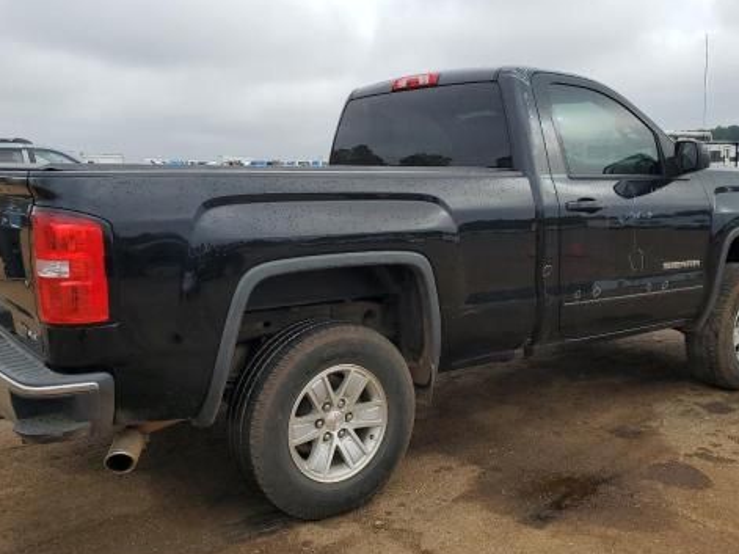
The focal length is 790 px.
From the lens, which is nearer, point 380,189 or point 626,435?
point 380,189

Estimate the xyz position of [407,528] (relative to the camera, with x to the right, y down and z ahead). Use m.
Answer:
(0.15, 1.01, 3.19)

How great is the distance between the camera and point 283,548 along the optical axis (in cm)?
303

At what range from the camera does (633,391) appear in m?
5.07

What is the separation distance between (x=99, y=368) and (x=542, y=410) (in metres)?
2.82

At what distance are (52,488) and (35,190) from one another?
1.59m

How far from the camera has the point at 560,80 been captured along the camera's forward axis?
4182 millimetres

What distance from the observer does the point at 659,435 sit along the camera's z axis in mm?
4244

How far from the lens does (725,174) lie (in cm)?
485

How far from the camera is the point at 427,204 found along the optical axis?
344 centimetres

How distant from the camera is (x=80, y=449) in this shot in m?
4.06

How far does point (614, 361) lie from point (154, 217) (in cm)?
411

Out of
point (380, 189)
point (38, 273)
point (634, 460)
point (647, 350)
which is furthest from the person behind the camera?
point (647, 350)

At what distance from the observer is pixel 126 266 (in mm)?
2685

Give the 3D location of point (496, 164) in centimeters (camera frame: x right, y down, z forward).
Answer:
(63, -56, 397)

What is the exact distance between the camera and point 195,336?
2.86 m

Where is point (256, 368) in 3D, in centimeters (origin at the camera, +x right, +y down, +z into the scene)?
(-45, 36, 312)

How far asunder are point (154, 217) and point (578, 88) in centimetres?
254

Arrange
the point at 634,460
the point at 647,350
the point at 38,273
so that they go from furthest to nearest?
the point at 647,350, the point at 634,460, the point at 38,273

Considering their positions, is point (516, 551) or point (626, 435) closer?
point (516, 551)

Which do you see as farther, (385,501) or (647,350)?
(647,350)

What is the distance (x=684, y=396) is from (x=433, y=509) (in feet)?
7.68

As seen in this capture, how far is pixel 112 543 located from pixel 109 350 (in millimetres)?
883
